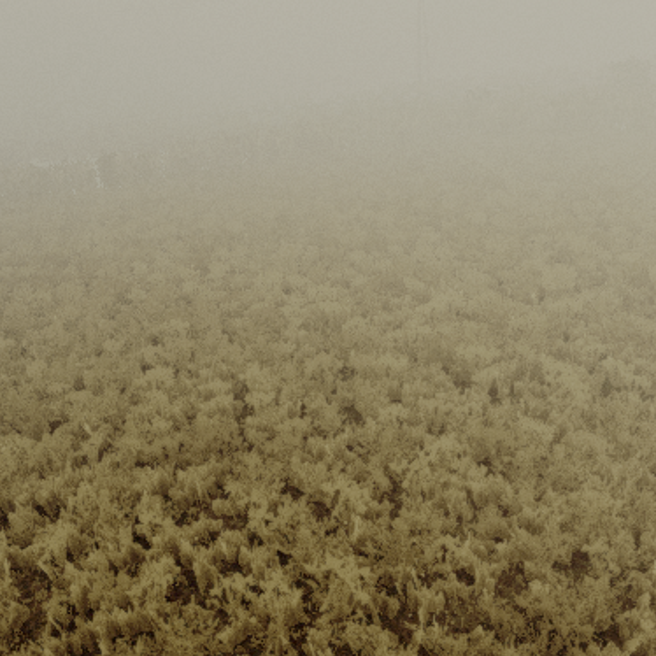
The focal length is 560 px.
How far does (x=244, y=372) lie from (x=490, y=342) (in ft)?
13.2

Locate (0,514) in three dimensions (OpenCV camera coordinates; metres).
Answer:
(-4.33, 2.46, 6.96)

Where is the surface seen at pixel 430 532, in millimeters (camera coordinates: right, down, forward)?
(1048, 2166, 6207)

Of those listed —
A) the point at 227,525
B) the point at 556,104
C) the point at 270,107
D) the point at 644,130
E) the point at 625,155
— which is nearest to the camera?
the point at 227,525

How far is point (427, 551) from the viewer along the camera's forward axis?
5.86 metres

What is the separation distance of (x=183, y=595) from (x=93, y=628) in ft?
3.14

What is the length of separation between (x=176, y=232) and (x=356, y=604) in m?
14.2

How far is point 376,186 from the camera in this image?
65.0 feet

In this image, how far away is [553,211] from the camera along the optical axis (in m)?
15.1

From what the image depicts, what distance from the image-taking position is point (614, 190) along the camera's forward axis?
1722cm

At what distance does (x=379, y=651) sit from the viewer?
4.77m

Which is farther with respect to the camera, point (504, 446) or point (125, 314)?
point (125, 314)

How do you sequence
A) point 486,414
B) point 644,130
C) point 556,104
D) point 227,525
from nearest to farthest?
1. point 227,525
2. point 486,414
3. point 644,130
4. point 556,104

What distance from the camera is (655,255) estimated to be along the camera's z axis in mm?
12831

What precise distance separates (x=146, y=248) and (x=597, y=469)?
40.4 feet

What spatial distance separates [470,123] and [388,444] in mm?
25845

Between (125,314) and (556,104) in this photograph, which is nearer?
(125,314)

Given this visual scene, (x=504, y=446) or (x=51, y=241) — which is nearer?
(x=504, y=446)

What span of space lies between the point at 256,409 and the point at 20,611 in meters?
4.04

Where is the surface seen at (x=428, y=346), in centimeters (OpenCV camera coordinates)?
(168, 30, 1007)

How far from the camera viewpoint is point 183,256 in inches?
592

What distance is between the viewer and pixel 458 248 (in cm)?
1378
